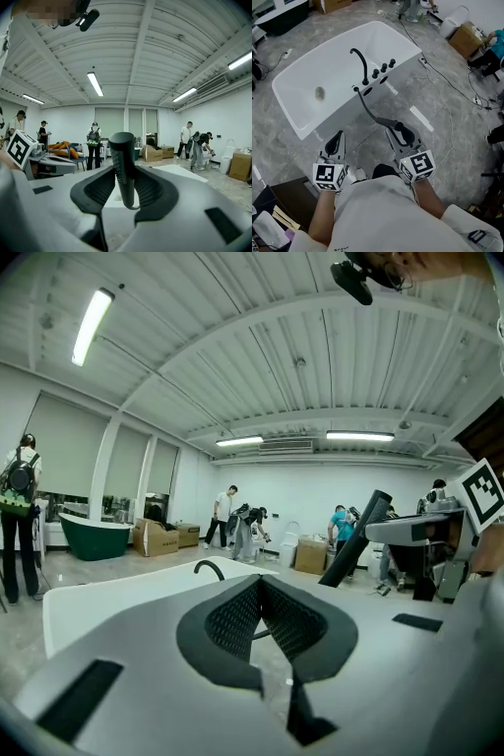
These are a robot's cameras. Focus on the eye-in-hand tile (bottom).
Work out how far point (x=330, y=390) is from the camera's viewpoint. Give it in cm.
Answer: I'd say 158.4 centimeters.
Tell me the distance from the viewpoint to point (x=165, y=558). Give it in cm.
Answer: 246.1 centimeters or so.
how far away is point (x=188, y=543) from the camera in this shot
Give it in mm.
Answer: 3313 millimeters or so.
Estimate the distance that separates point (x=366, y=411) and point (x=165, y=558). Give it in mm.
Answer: 4170 millimeters
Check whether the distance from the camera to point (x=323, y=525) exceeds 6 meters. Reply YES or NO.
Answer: NO
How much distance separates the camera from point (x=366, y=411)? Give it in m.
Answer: Maybe 1.653 meters.
